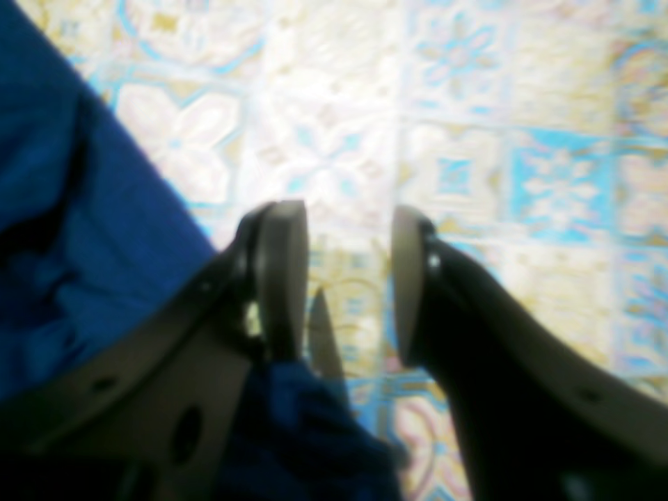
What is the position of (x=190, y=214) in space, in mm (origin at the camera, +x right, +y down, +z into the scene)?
(-81, -20, 219)

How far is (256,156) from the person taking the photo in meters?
0.231

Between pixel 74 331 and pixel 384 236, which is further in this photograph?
pixel 384 236

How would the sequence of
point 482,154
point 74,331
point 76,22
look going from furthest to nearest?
1. point 482,154
2. point 76,22
3. point 74,331

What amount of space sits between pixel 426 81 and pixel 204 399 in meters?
0.255

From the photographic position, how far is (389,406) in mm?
231

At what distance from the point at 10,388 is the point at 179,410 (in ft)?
0.499

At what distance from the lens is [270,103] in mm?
237

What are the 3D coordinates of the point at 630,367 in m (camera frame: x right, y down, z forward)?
(0.218, 0.086, 0.273)

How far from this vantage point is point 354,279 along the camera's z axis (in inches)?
9.28

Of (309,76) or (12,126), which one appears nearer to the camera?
(12,126)

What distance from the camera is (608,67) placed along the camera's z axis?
0.299 meters

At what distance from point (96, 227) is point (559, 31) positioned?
35.2 cm

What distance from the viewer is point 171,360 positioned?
0.063 meters

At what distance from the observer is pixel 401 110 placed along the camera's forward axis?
0.256 metres

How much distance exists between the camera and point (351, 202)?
0.241 metres

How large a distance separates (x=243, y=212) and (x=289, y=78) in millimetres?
92

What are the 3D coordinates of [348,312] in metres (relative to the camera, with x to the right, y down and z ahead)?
(0.009, 0.038, 0.233)

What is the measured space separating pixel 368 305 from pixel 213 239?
10.0 cm

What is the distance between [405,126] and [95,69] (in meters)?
0.187

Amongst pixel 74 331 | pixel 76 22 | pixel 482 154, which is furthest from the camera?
pixel 482 154

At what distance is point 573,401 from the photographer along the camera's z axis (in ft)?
0.166
